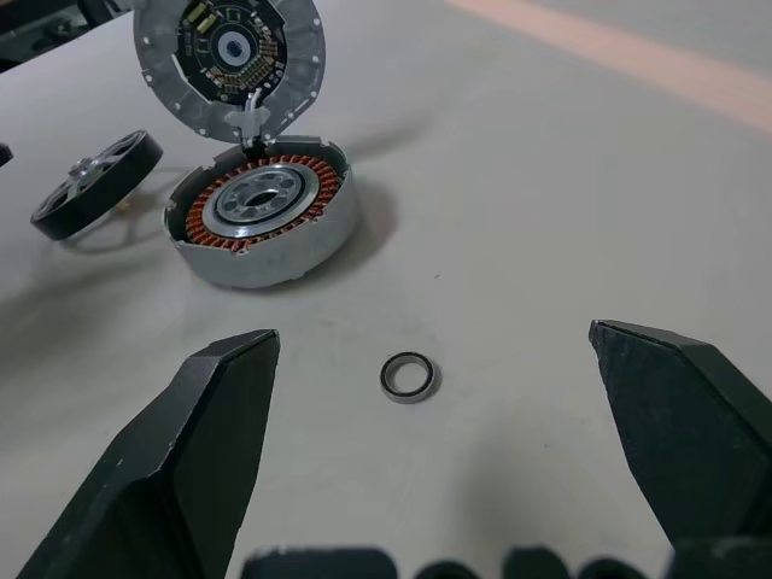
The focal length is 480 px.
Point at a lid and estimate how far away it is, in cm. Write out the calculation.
Location: (234, 66)
Endpoints: (142, 71), (323, 71)
Size in pixels = 323 - 142 = 181 px
Actual size ≈ 9.0 cm
Distance = focal length · actual size / size in pixels = 480 · 9.0 / 181 = 23.9 cm
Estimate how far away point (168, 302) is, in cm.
23.7
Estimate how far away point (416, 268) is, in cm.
22.0
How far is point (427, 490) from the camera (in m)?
0.149
